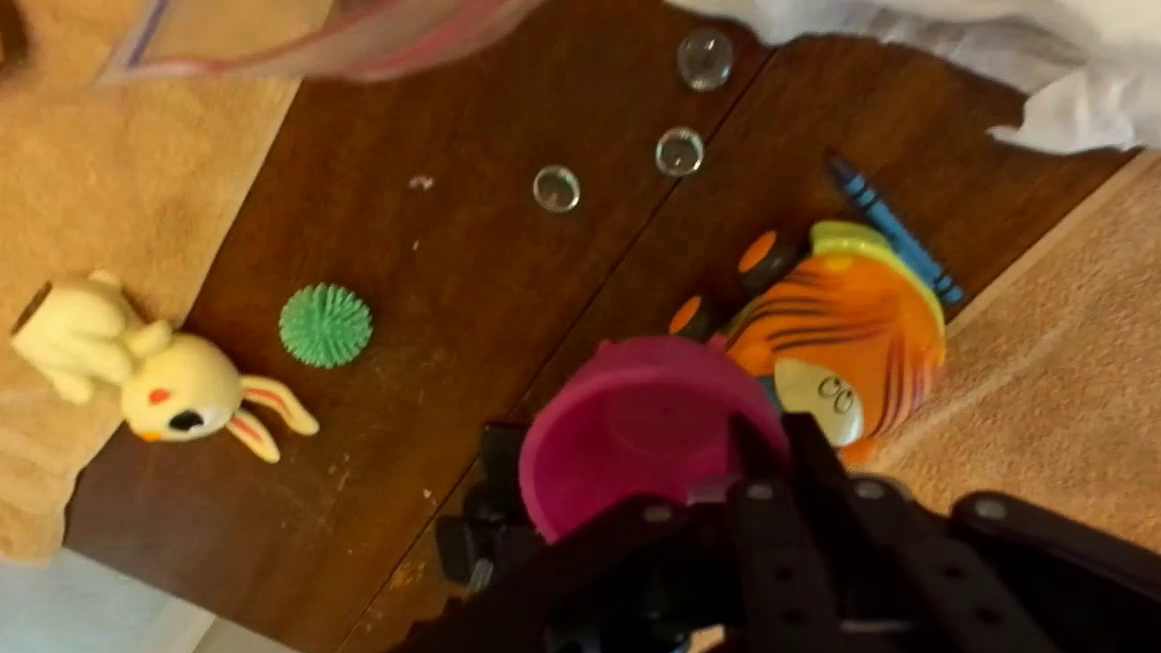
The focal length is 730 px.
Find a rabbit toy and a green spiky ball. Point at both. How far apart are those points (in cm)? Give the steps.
Rabbit toy: at (165, 375), depth ≈ 35.2 cm
Green spiky ball: at (325, 324), depth ≈ 33.9 cm
Difference across the image ≈ 8.6 cm
Depth difference = 35.2 - 33.9 = 1.3 cm
Total distance = √(difference across the image² + depth difference²) = √(8.6² + 1.3²) = 8.7 cm
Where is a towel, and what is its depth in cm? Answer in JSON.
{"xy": [119, 179], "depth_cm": 32.8}
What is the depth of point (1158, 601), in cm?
9.8
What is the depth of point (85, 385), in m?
0.35
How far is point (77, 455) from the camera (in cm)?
45.1
